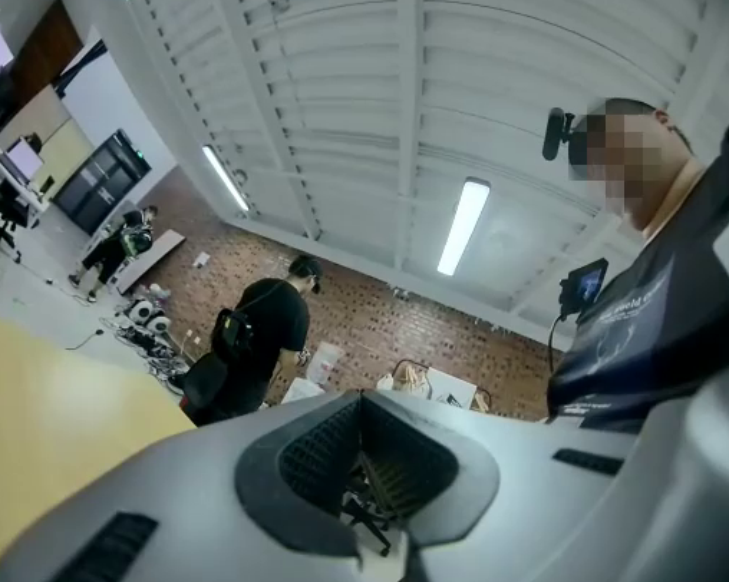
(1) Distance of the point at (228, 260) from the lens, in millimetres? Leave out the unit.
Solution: 3492
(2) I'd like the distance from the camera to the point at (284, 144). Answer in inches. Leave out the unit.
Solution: 82.7
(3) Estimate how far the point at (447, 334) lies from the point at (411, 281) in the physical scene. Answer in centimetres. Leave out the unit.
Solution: 87.1
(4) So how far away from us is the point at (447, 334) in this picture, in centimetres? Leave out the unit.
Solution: 265.1
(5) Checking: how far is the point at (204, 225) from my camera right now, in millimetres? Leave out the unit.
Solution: 4012
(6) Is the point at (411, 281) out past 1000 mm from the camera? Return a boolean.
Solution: True
